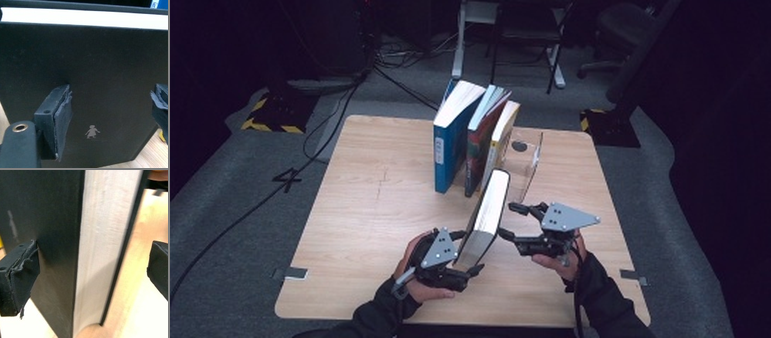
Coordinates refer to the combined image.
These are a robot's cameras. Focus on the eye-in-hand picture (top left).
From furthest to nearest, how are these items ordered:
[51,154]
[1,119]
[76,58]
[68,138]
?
1. [1,119]
2. [68,138]
3. [76,58]
4. [51,154]

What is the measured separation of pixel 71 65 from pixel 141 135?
0.138m

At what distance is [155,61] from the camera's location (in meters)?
0.095

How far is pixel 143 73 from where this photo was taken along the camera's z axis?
10.3 cm

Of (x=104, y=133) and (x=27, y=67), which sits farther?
(x=104, y=133)

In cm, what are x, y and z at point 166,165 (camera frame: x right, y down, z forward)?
(12.7, 12.5, 23.4)

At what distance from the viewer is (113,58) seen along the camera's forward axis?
4.14 inches

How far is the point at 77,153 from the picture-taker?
19.1 cm

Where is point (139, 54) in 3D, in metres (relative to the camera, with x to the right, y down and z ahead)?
(0.032, -0.017, 0.090)

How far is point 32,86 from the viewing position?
0.095 m

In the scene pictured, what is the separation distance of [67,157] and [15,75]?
14.1 centimetres

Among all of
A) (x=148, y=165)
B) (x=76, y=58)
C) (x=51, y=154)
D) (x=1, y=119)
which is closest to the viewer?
(x=51, y=154)

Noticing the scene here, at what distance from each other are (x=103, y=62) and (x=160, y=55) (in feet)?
0.118

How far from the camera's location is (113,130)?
0.556ft

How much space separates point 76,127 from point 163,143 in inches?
7.55

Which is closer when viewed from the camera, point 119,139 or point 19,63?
point 19,63

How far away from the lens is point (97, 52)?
104mm

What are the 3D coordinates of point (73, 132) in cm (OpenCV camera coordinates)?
(-1.0, 4.8, 16.0)

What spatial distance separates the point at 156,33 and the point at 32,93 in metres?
0.086

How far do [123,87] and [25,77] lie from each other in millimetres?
64

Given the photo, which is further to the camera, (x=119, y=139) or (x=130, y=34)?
(x=119, y=139)

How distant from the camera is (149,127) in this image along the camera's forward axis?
17.7 centimetres

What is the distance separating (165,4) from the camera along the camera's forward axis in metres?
0.225
